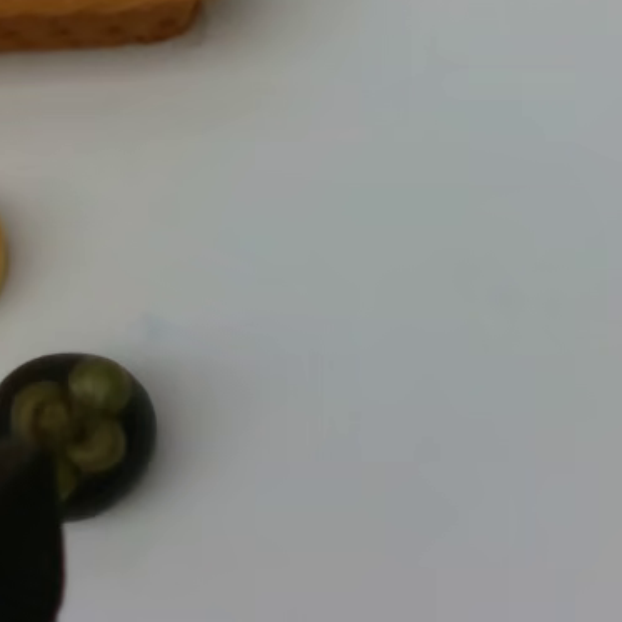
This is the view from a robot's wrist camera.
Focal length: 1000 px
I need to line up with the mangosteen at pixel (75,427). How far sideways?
Left by 10.5 cm.
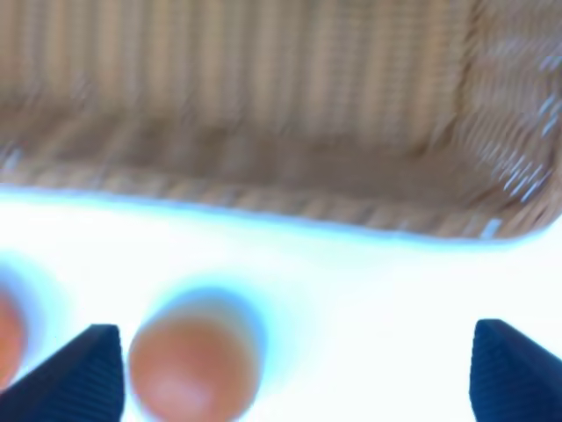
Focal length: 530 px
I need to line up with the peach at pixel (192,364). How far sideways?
Left by 4.6 cm.
